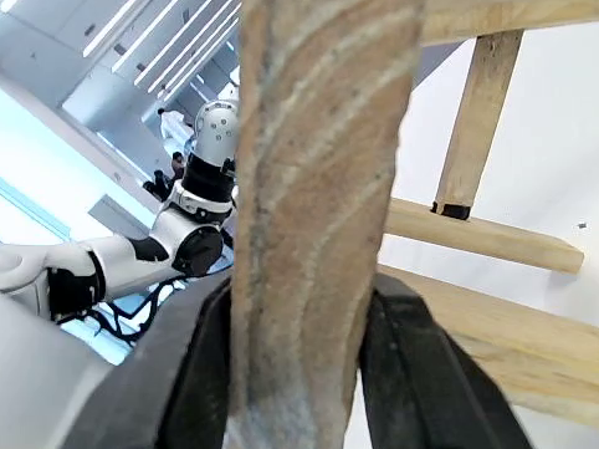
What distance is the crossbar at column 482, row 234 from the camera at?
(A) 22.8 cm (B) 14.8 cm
(A)
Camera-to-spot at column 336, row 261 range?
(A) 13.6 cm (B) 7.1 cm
(B)
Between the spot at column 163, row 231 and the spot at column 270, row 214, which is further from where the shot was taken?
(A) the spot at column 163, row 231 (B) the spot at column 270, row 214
(A)
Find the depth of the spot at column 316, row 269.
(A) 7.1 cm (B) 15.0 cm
(A)
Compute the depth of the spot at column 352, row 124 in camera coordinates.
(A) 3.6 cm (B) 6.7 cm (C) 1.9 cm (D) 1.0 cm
(B)
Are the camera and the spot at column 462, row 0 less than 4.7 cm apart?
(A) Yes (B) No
(B)
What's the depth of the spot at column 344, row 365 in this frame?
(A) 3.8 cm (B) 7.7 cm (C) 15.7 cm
(B)
